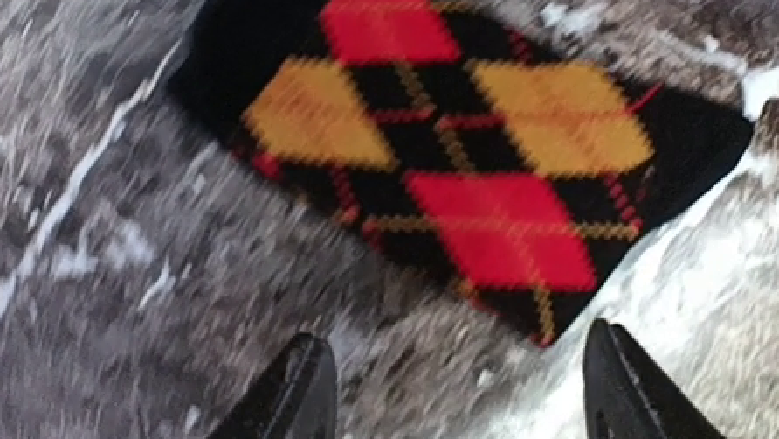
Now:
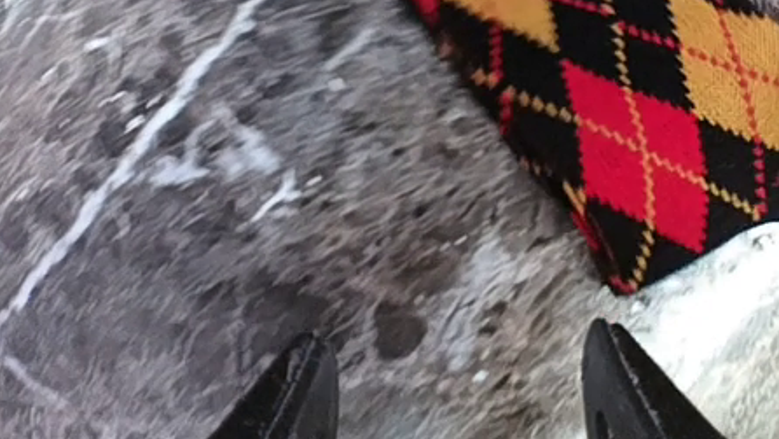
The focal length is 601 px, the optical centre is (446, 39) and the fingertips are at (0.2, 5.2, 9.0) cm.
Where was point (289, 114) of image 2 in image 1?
[161, 210]
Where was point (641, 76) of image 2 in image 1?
[481, 158]
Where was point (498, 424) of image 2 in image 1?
out of view
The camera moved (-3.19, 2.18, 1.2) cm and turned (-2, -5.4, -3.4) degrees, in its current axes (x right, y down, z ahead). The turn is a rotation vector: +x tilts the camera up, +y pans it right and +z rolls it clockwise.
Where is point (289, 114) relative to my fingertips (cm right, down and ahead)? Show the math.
Same point in image 1: (161, 210)
Lens distortion: too large to triangulate
Estimated depth ≈ 17.2 cm
Right of the camera = (x - centre x) · depth / focal length = (289 - 446) · 17.2 / 601 = -4.5 cm
Down from the camera = (y - centre y) · depth / focal length = (114 - 39) · 17.2 / 601 = 2.1 cm
Offset = (right, down, depth) - fingertips = (-4.5, 2.1, 17.2) - (0.2, 5.2, 9.0) = (-4.7, -3.1, 8.2) cm
If I closed now, would that point be between the fingertips? no
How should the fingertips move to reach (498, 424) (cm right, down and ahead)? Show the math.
Same point in image 1: out of view, so can't triangulate
Estimated depth ≈ 14.4 cm
Right of the camera ≈ 1.5 cm
Down from the camera ≈ 10.7 cm
Offset = (right, down, depth) - fingertips = (1.5, 10.7, 14.4) - (0.2, 5.2, 9.0) = (1.3, 5.5, 5.4) cm
If I closed now, would that point be between the fingertips? no
